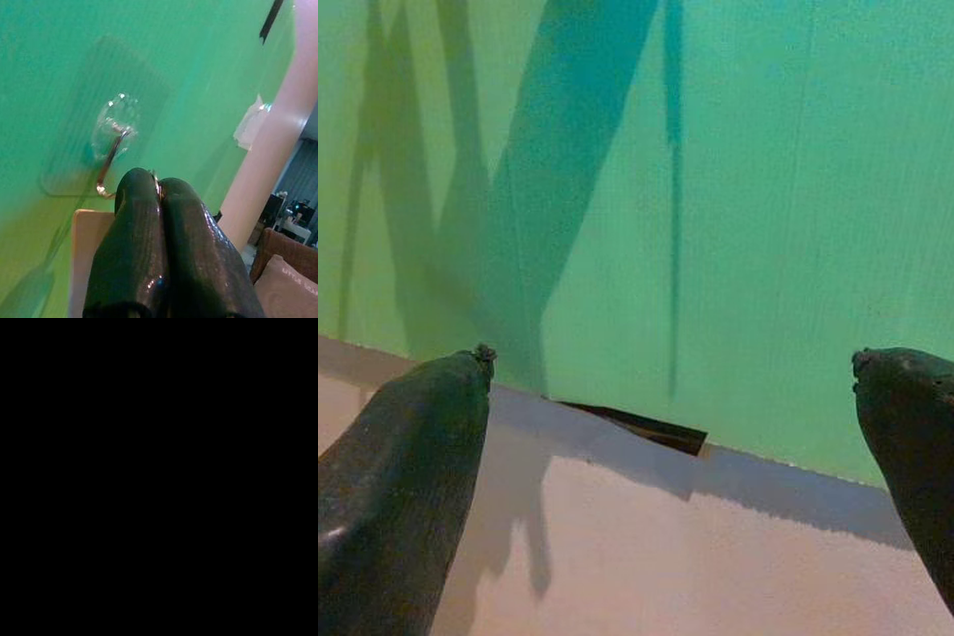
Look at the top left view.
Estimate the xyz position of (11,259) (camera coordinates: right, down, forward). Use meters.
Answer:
(-0.050, 0.035, 0.097)

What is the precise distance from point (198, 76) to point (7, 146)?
95 mm

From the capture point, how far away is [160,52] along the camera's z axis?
0.366 ft

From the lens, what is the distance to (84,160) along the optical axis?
104 millimetres

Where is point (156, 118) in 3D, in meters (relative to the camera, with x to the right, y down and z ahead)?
(-0.001, -0.018, 0.129)

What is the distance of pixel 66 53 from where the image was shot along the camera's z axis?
81 millimetres

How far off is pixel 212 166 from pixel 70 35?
0.165 m

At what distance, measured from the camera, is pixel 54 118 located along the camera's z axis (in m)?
0.087

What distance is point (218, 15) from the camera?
0.428 ft

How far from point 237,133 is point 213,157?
3.8 cm

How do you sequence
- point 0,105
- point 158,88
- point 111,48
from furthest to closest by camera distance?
point 158,88 > point 111,48 > point 0,105

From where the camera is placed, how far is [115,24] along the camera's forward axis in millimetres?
90

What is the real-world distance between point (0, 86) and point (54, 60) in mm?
16

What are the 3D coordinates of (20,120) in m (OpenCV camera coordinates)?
(-0.038, -0.011, 0.078)

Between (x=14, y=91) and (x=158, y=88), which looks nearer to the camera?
(x=14, y=91)

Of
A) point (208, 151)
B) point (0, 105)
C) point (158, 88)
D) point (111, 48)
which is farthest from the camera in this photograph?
point (208, 151)

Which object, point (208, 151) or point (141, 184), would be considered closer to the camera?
point (141, 184)

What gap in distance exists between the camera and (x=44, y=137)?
3.43 inches

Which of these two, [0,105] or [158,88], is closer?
[0,105]

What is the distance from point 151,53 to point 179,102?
3.6 centimetres

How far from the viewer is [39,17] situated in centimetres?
7.0

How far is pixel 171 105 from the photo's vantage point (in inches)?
5.31

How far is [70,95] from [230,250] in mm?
62
